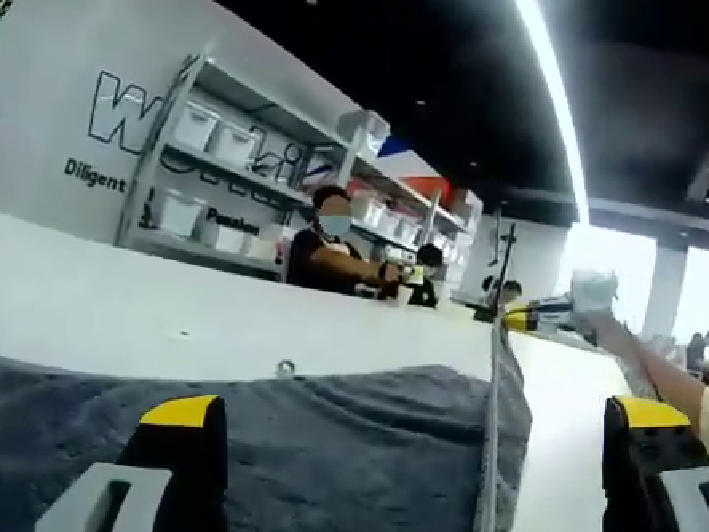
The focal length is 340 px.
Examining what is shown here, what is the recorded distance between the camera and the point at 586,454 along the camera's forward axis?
283 millimetres

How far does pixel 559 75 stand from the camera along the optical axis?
181.5 cm

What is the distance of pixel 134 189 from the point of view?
2043mm

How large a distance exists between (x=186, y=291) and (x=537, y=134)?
12.983ft

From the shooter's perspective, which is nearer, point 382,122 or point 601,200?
point 382,122

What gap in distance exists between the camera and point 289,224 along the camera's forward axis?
321.5cm

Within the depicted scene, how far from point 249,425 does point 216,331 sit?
24.7 cm

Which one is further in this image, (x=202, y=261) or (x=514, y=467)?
(x=202, y=261)

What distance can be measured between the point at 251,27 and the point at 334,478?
3.252 metres

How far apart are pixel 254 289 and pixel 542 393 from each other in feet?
2.406

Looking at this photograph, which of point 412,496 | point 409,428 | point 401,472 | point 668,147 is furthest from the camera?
point 668,147

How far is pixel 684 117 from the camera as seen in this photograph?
170.2 centimetres

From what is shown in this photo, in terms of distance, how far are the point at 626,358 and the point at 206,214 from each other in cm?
282.9

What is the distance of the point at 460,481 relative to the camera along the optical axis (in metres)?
0.217

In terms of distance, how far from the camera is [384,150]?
4184 mm

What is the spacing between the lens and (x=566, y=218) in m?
5.467

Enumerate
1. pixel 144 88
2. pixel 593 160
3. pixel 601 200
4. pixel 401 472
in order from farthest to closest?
1. pixel 601 200
2. pixel 593 160
3. pixel 144 88
4. pixel 401 472

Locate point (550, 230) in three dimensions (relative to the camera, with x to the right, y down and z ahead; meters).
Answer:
(3.732, -0.668, 5.699)

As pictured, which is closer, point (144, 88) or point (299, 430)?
point (299, 430)

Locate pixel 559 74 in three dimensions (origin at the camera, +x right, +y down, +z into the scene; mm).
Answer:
(1407, -1384, 1798)

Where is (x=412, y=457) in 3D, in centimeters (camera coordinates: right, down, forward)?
(4.2, 15.9, 24.5)

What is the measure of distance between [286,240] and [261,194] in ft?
2.318

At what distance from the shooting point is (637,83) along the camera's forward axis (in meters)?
1.723
